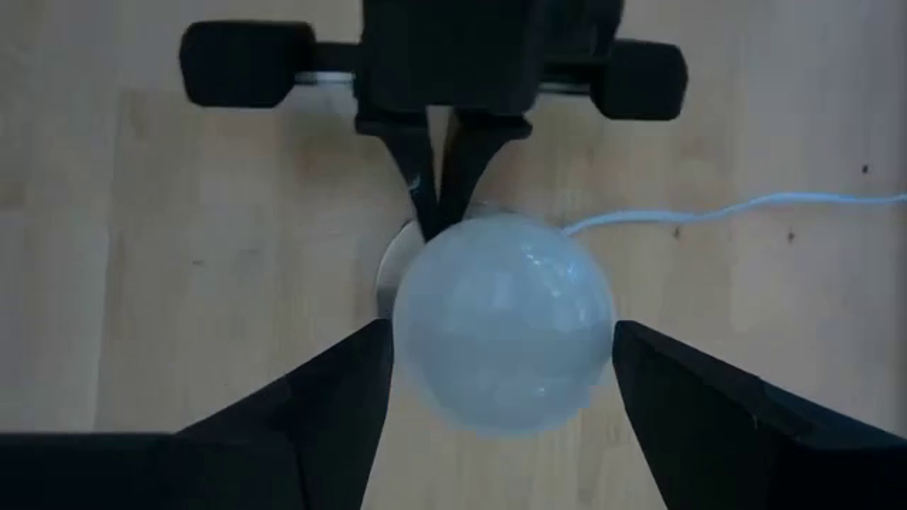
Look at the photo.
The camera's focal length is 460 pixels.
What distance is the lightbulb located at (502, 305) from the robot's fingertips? 1.0 cm.
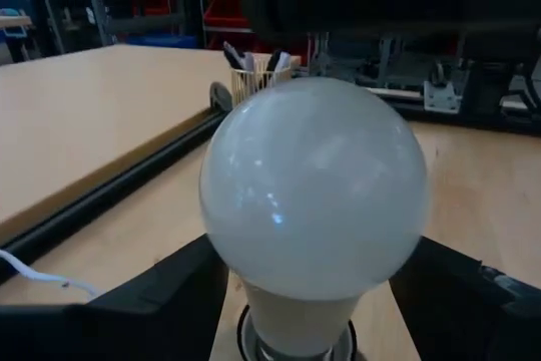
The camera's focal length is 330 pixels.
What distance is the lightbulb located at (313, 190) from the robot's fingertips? 5.3 cm.
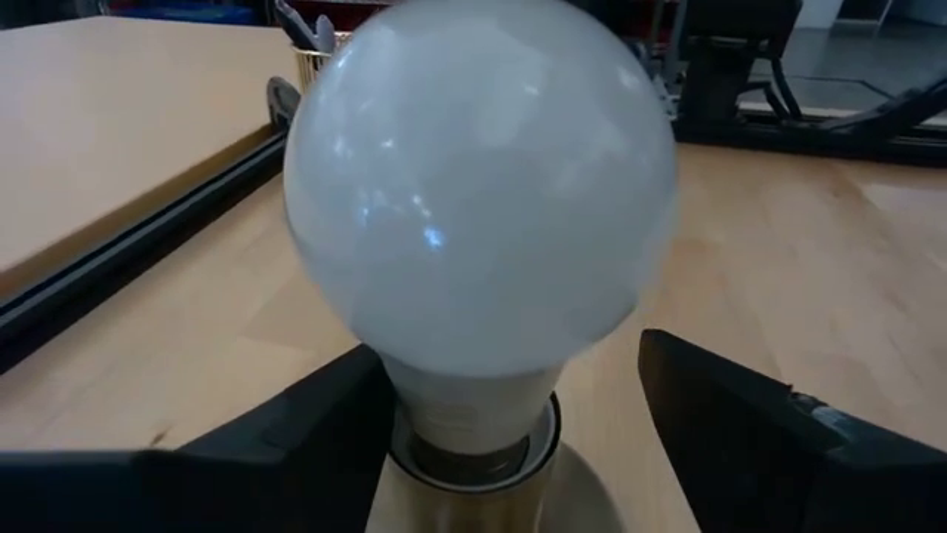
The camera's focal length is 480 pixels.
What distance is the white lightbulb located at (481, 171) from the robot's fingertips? 6.1 cm.
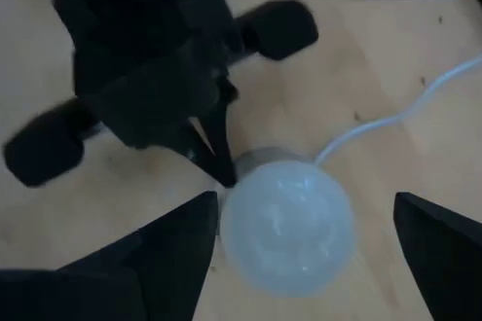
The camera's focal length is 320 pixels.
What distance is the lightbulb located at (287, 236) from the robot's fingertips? 3.2 cm.
